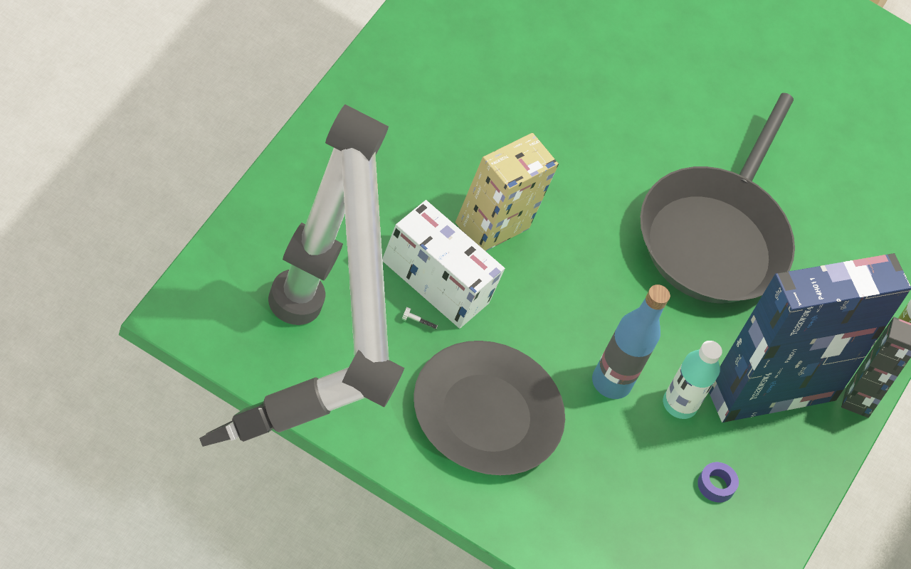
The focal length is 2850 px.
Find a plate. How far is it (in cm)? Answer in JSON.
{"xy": [489, 407], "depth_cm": 400.7}
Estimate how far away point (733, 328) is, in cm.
419.0
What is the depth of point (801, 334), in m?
3.927
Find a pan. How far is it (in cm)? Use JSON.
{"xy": [719, 226], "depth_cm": 428.5}
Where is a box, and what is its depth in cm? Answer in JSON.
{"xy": [507, 192], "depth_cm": 402.9}
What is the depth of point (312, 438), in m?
3.915
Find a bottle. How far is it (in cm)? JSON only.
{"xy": [693, 380], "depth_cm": 400.1}
